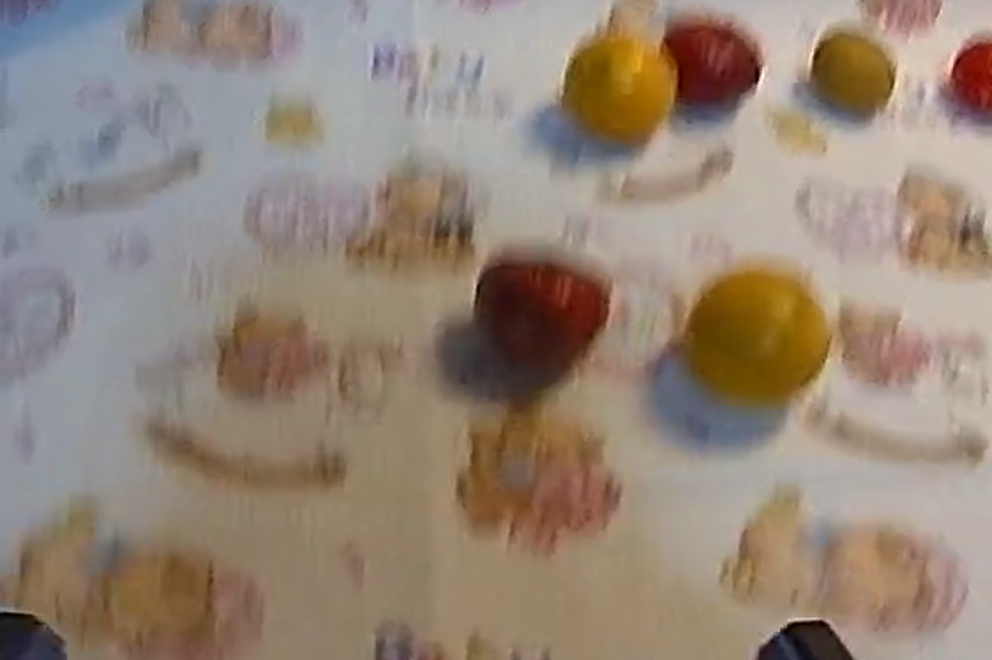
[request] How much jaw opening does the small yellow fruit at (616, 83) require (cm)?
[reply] Roughly 2.7 cm.
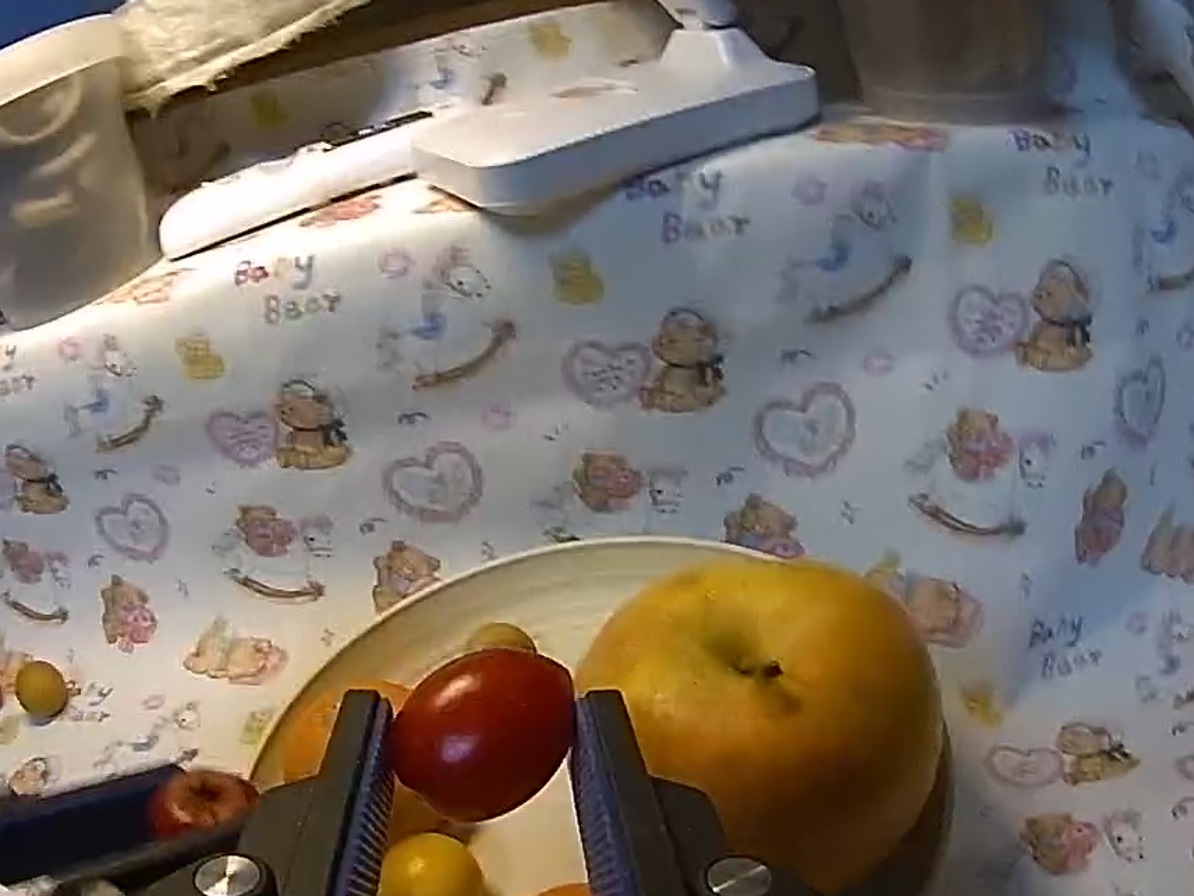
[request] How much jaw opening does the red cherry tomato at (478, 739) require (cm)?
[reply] Roughly 2.2 cm.
